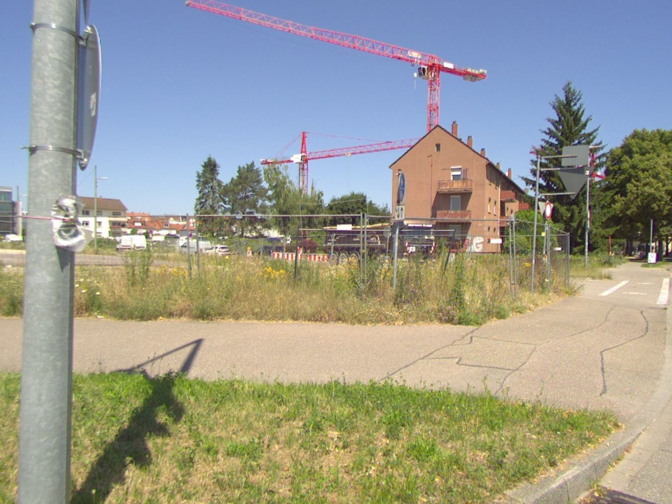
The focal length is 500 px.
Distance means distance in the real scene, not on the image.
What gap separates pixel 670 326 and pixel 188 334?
8667mm

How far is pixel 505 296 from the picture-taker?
409 inches

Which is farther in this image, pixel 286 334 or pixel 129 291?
pixel 129 291

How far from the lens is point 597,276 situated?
89.7 feet

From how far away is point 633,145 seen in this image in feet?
237

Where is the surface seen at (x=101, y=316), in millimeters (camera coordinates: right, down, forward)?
(-4365, 1146, 9214)

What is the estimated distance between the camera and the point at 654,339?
27.9ft

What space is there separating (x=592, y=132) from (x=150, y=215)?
5405 centimetres

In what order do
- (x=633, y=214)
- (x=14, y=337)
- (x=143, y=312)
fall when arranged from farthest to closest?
(x=633, y=214) > (x=143, y=312) > (x=14, y=337)

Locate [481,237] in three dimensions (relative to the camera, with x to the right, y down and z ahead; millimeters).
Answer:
(13788, -1339, 48228)

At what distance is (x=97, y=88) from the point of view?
1.99 meters

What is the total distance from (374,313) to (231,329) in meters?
2.63

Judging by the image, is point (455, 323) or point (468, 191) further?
point (468, 191)

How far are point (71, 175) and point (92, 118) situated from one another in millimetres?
262

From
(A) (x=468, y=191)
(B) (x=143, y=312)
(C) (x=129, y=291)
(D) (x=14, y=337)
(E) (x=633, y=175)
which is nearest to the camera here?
(D) (x=14, y=337)

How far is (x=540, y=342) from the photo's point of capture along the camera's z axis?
8022mm

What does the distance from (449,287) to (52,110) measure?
8884 mm

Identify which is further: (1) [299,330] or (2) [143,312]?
(2) [143,312]

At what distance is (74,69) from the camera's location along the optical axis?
2.11 meters

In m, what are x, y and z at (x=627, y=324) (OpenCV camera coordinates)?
(5.49, 1.31, 9.67)

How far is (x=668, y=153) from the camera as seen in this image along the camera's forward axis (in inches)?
2431

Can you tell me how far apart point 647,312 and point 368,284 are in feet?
21.0

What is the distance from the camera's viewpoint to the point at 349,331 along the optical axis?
27.0 feet
